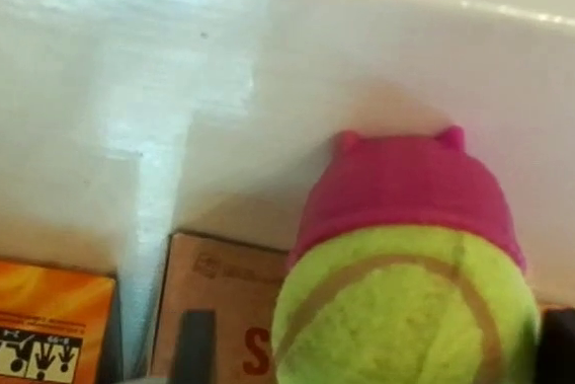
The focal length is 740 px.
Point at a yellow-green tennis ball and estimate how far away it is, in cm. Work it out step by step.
Position in the image: (404, 327)
Opposite edges: (272, 336), (532, 361)
Apparent size = sqrt((532 - 272)**2 + (361 - 336)**2) = 261 px
True size ~ 5.9 cm
Distance = focal length * true size / apparent size = 740 * 5.9 / 261 = 16.7 cm
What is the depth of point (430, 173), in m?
0.179
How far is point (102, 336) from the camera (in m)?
0.271
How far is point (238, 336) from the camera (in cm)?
23.6
